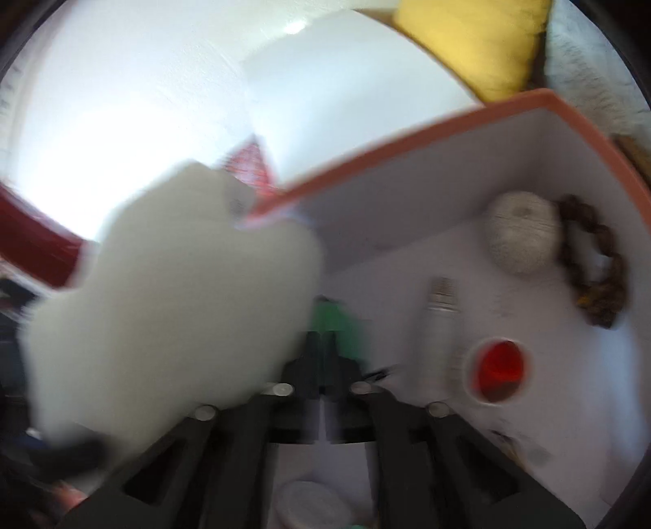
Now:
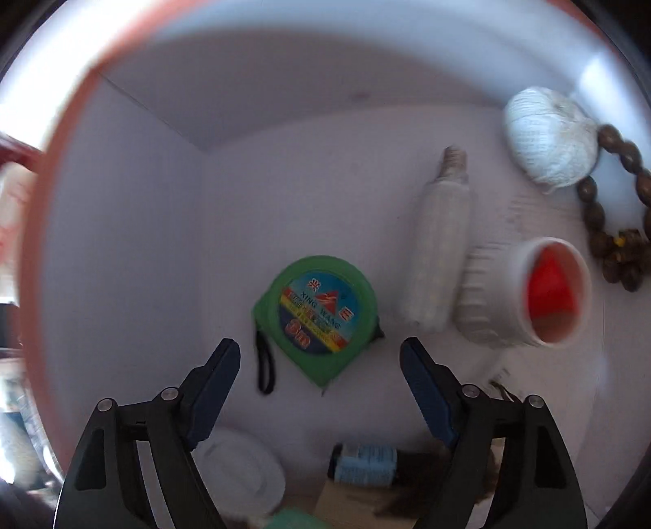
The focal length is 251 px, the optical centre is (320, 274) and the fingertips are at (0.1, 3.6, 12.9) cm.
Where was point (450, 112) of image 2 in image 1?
[444, 236]
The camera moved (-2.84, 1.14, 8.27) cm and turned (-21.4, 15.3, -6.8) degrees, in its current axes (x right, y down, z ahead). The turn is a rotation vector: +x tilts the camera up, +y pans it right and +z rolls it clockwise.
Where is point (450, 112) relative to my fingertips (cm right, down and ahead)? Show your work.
Same point in image 1: (444, 236)
Lens distortion: too large to triangulate
Estimated depth ≈ 14.4 cm
Right of the camera ≈ 10.0 cm
Down from the camera ≈ -12.5 cm
From the fingertips = (right, down, depth) − fingertips = (10.0, -12.5, 14.4) − (0.1, 3.6, 12.9) = (9.9, -16.1, 1.5) cm
Between the fingers? no
